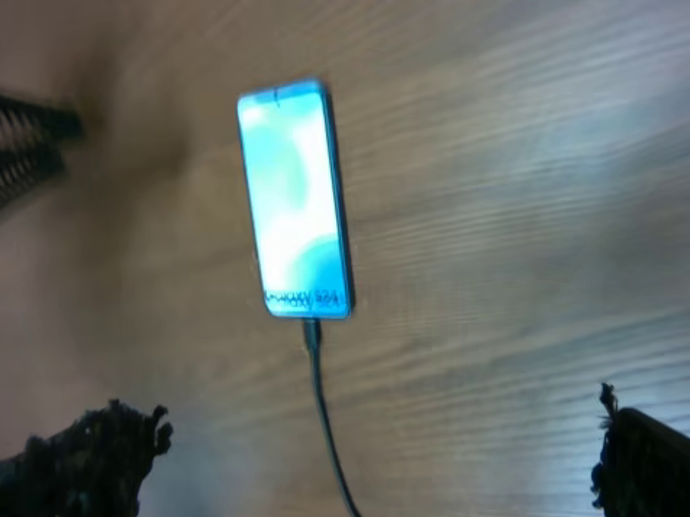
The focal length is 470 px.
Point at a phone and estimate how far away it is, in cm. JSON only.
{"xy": [284, 113], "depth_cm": 31.7}
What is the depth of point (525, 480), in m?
0.300
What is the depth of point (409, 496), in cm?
34.2
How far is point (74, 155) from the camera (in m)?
0.437
